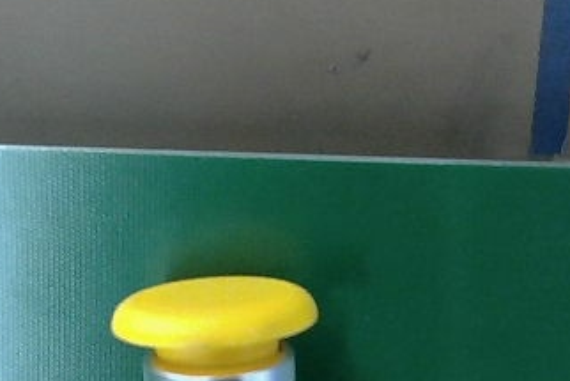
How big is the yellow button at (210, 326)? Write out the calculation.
Physical span ≈ 3.9 cm
Opposite edges: (112, 326), (310, 326)
Apparent span = 310 − 112 = 198 px
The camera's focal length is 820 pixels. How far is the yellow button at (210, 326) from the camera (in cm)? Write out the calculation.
Distance from the camera = focal length × physical span / apparent span = 820 × 3.9 / 198 = 16.2 cm
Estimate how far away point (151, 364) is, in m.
0.159
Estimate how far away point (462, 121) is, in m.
0.240
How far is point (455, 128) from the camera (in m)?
0.240
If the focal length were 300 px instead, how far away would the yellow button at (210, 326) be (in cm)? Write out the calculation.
Distance from the camera = focal length × physical span / apparent span = 300 × 3.9 / 198 = 5.9 cm
